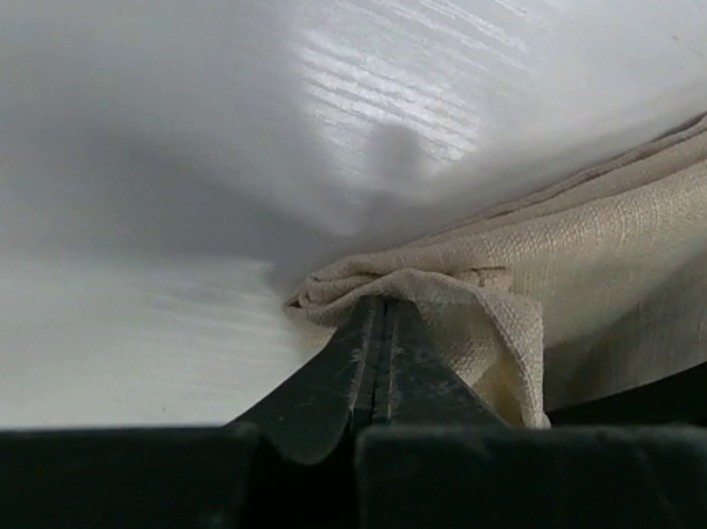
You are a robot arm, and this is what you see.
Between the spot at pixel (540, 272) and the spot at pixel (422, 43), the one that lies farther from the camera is the spot at pixel (540, 272).
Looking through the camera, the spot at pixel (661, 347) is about 212mm away.
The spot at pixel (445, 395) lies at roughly 88mm from the camera.
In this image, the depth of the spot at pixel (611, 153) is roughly 160mm.
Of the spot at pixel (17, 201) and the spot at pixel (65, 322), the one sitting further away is the spot at pixel (65, 322).
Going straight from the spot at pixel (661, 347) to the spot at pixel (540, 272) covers 79mm.
